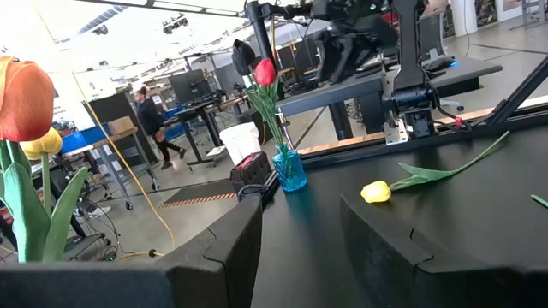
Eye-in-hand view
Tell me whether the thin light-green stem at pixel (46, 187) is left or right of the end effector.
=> Left.
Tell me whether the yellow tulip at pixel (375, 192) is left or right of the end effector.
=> Right.
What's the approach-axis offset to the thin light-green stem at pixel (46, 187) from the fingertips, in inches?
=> 4.4 inches.
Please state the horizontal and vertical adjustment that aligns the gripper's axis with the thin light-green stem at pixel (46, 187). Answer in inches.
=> Left 8.1 inches / down 1.9 inches.
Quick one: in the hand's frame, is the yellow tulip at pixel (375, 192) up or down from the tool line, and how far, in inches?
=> Down 6.5 inches.
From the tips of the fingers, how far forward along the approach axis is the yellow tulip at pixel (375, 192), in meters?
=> 0.333 meters.
